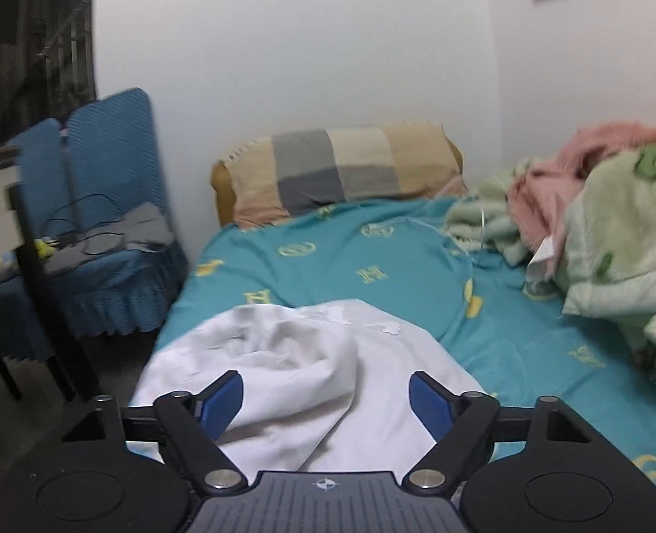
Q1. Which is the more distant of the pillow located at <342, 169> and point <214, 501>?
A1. Ranking the pillow located at <342, 169> and point <214, 501> by depth, the farther comes out as the pillow located at <342, 169>.

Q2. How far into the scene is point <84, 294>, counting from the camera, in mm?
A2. The depth of point <84, 294> is 815 mm.

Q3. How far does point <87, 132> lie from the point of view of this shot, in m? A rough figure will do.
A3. The z-distance from the camera to point <87, 132> is 1.00 m.

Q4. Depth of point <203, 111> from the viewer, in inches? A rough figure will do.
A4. Looking through the camera, point <203, 111> is about 43 in away.

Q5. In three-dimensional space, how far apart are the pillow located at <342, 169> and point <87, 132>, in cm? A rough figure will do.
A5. The distance of the pillow located at <342, 169> from point <87, 132> is about 96 cm.

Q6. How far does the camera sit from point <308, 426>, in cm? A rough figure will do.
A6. The camera is separated from point <308, 426> by 23 cm.

